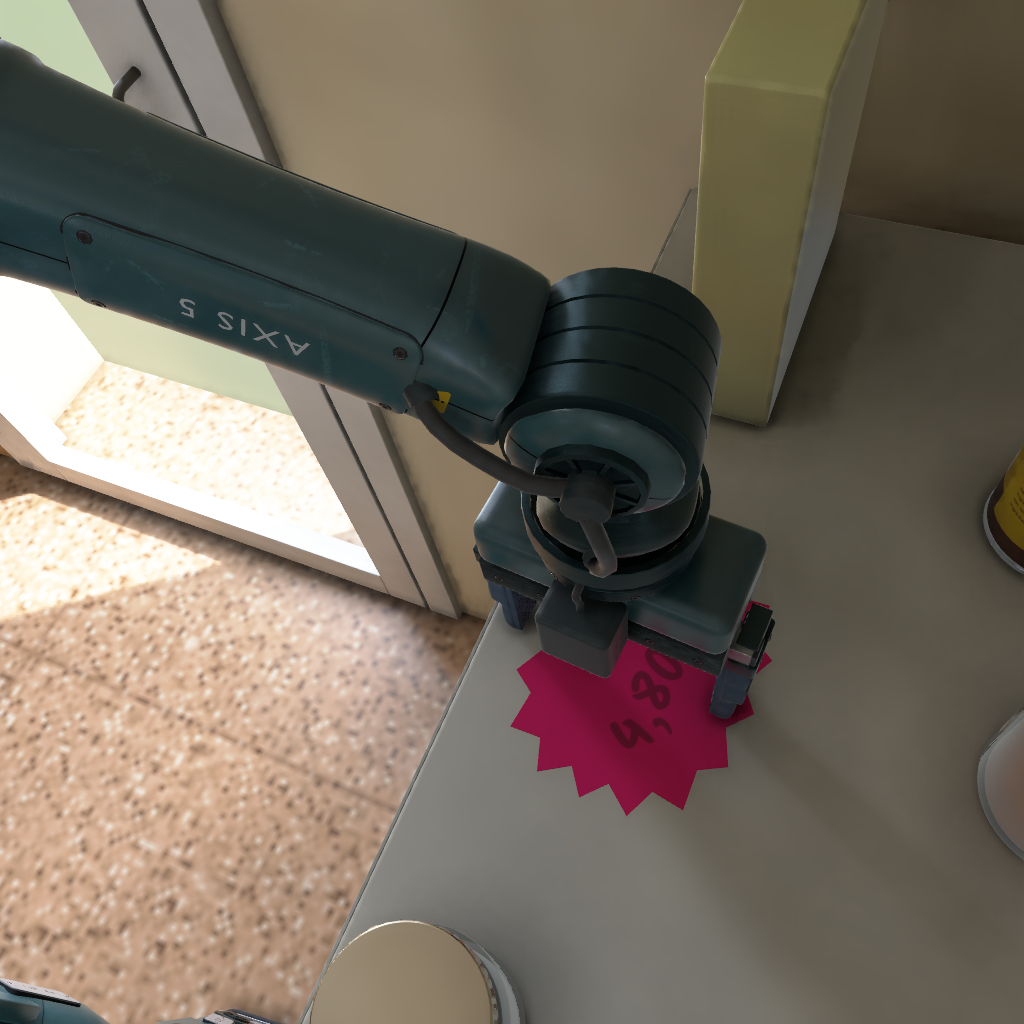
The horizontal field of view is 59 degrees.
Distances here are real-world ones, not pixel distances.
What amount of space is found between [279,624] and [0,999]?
103.9 cm

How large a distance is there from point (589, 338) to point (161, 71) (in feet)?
2.338

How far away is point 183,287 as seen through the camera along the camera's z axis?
0.829ft

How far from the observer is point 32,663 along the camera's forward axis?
1783 millimetres

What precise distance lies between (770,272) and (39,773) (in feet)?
5.512

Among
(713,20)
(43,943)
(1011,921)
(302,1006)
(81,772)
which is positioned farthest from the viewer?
(81,772)

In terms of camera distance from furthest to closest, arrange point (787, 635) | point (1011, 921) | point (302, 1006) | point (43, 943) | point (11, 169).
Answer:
point (43, 943), point (302, 1006), point (787, 635), point (1011, 921), point (11, 169)

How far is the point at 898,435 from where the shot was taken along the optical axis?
0.525 meters

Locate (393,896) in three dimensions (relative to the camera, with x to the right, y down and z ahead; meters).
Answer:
(-0.056, 0.181, 0.430)

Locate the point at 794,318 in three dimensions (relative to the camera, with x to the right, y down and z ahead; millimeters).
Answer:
(156, -107, 503)

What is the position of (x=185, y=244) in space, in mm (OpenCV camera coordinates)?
(-87, -72, 244)

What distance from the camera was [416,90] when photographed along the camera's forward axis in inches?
28.58

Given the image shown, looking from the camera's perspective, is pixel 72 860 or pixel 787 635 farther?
pixel 72 860

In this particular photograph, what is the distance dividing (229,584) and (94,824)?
49.0 cm

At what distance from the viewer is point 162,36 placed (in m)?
0.764

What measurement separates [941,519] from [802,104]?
243mm

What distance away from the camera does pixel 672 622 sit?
349 mm

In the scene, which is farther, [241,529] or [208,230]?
[241,529]

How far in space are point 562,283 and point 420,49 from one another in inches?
19.89

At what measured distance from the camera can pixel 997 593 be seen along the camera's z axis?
469 mm

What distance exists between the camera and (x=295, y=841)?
1.543 metres

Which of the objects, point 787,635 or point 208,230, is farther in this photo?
point 787,635

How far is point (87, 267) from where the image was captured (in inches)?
9.99
